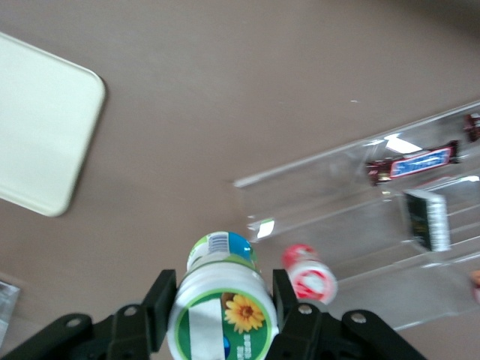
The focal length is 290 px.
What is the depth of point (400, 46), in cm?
47.7
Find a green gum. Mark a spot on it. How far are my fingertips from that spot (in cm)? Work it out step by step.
Where the fingertips would meet: pixel (225, 279), depth ≈ 15.5 cm
Green gum: pixel (222, 307), depth ≈ 13.5 cm
Forward = object depth - fingertip depth = 13.5 - 15.5 = -2.0 cm
Right of the fingertips ≈ 0.0 cm
Down from the fingertips ≈ 0.7 cm
Distance = √(forward² + right² + down²) = √((-2.0)² + 0.0² + 0.7²) = 2.1 cm
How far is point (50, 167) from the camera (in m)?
0.507
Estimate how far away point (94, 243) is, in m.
0.525
